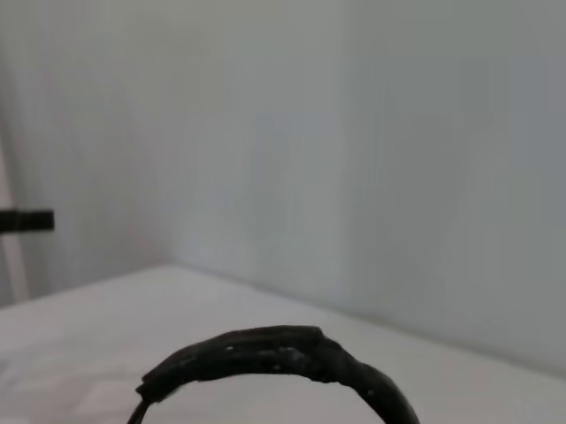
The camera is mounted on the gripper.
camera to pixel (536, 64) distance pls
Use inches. About 17.2 inches
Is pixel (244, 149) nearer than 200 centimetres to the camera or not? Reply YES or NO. YES
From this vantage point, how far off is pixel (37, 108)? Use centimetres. About 113.7 centimetres
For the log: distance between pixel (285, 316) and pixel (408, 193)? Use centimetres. About 20.2 centimetres
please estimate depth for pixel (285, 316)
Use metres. About 0.622 metres
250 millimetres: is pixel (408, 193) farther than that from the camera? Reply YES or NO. YES
